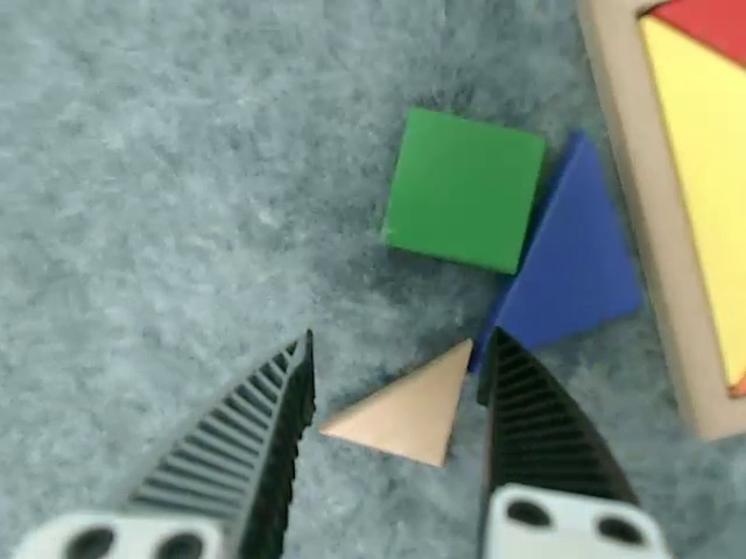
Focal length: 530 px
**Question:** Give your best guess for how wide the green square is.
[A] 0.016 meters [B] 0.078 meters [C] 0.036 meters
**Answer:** [C] 0.036 meters

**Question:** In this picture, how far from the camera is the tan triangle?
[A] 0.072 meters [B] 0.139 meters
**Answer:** [B] 0.139 meters

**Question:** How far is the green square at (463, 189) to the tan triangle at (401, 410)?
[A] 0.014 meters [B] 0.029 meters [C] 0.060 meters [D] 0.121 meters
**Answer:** [C] 0.060 meters

